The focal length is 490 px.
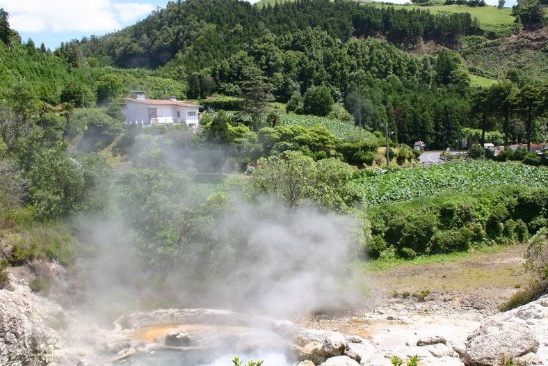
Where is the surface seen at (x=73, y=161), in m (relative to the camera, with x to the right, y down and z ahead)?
(-8.29, -0.87, 20.51)

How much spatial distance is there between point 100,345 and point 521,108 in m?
46.6

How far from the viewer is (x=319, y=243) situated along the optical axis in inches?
820

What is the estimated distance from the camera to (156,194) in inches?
792

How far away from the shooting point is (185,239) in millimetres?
20210

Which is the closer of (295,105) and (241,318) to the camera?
(241,318)

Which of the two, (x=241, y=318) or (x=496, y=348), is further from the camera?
(x=241, y=318)

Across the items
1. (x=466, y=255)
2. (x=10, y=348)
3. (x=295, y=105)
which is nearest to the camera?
(x=10, y=348)

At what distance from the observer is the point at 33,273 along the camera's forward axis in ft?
57.8

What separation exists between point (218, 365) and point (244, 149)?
25.4 meters

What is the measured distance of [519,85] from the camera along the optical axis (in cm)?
7039

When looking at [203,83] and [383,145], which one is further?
[203,83]

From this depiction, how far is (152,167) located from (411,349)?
14.1 m

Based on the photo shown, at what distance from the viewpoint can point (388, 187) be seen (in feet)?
109

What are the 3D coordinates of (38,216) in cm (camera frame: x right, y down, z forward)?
(-923, 133, 1944)

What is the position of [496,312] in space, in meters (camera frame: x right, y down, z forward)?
(8.59, 4.97, 18.43)

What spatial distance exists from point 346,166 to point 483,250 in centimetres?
1028

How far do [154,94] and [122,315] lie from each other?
45.9 metres

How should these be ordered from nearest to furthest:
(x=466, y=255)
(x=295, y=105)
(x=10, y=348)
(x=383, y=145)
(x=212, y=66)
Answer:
(x=10, y=348) → (x=466, y=255) → (x=383, y=145) → (x=295, y=105) → (x=212, y=66)

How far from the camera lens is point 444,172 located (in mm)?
36058

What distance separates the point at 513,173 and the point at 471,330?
76.2 feet

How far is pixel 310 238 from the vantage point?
20887 millimetres

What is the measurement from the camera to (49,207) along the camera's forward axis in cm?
1965
